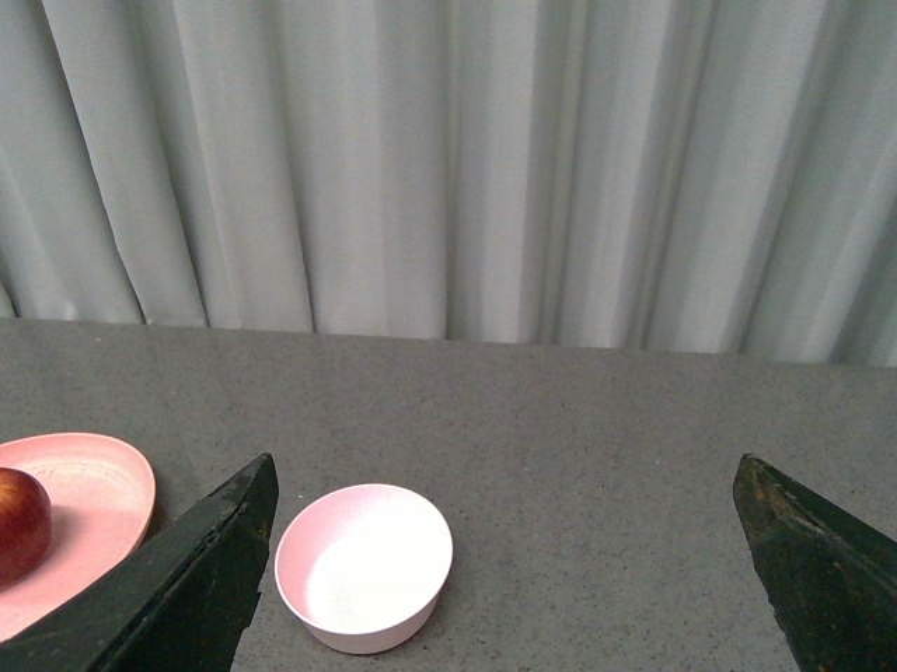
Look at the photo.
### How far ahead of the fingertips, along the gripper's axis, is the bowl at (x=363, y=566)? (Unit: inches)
8.3in

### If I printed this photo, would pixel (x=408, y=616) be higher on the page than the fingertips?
no

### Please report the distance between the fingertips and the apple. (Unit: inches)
17.4in

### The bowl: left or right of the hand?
left

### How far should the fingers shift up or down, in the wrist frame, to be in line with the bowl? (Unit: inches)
11.7in down

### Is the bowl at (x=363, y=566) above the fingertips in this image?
no

